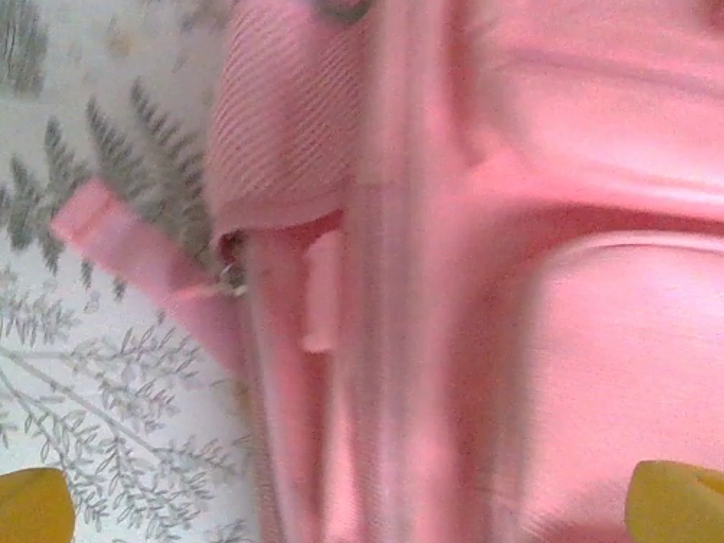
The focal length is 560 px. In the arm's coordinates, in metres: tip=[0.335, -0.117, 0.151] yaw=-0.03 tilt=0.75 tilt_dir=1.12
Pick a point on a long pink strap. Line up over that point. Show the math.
Long pink strap: pixel (94, 223)
Spot straight below the gripper: (222, 445)
Gap right in the picture ≈ -0.054 m
Gap up in the picture ≈ 0.085 m
Picture right, in the arm's axes = (cos(yaw), sin(yaw)) = (cos(-0.03), sin(-0.03)) = (1.000, -0.030)
Picture up, in the arm's axes = (-sin(yaw), cos(yaw)) = (0.030, 1.000)
Move = gap right × picture right + gap up × picture up = -0.054 × (1.000, -0.030) + 0.085 × (0.030, 1.000) = (-0.051, 0.087) m
New position = tip + move = (0.335, -0.117) + (-0.051, 0.087) = (0.284, -0.030) m
Distance to move = √((-0.051)² + 0.087²) = 0.101 m
Lined up before the move (within 0.02 m)? 0.101 ≥ 0.02, so no
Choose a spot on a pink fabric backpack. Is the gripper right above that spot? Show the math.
Pink fabric backpack: pixel (501, 172)
Spot straight below the gripper: (222, 445)
Gap right in the picture ≈ 0.060 m
Gap up in the picture ≈ 0.079 m
Picture right, in the arm's axes = (cos(yaw), sin(yaw)) = (cos(-0.03), sin(-0.03)) = (1.000, -0.030)
Picture up, in the arm's axes = (-sin(yaw), cos(yaw)) = (0.030, 1.000)
Move = gap right × picture right + gap up × picture up = 0.060 × (1.000, -0.030) + 0.079 × (0.030, 1.000) = (0.062, 0.077) m
New position = tip + move = (0.335, -0.117) + (0.062, 0.077) = (0.397, -0.040) m
Distance to move = √(0.062² + 0.077²) = 0.099 m
Lined up (within 0.02 m)? 0.099 ≥ 0.02, so no
